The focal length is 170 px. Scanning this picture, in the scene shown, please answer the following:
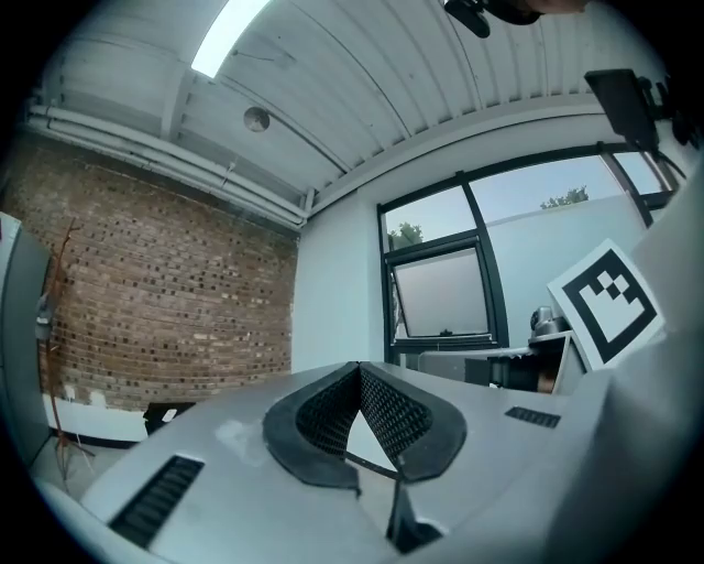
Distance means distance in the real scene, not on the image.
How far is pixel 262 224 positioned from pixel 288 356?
5.418ft

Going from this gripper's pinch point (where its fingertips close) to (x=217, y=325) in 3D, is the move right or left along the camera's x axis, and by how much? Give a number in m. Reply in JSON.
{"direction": "left", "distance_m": 1.322}

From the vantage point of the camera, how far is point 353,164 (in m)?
1.614

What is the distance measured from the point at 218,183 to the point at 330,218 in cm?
127.6

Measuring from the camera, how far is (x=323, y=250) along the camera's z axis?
6.083 feet

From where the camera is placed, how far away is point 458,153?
1.146 metres

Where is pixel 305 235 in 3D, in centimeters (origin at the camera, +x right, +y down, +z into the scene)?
(-70.1, -62.7, 220.3)

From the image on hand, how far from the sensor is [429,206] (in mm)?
1553

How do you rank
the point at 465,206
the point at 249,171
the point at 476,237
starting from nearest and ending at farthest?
the point at 476,237
the point at 465,206
the point at 249,171

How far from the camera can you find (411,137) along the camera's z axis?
1250mm

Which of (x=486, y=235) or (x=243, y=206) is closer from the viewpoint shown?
(x=486, y=235)

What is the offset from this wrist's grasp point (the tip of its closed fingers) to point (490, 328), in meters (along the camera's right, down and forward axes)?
(0.951, 0.293, 0.866)

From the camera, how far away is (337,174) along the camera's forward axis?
1.745 m

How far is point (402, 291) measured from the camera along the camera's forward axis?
1.682 metres

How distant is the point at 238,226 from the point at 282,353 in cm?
153.9

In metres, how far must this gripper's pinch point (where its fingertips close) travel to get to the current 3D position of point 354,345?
1.286

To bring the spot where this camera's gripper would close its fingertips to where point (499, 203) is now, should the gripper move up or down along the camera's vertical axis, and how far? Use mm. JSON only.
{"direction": "up", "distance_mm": 727}

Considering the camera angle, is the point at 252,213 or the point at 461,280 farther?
the point at 252,213

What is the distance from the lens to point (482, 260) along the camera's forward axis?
1085 millimetres

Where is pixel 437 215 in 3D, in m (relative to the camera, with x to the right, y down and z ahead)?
(0.799, -0.641, 1.480)

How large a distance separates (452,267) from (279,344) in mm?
1983

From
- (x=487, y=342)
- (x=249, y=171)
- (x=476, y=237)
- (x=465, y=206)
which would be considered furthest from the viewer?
(x=249, y=171)

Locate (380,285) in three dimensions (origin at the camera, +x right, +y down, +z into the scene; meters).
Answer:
(0.227, 0.051, 1.550)

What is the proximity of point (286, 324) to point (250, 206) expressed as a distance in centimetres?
145.0

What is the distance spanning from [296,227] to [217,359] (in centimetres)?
177.7

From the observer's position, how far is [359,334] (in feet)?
4.281
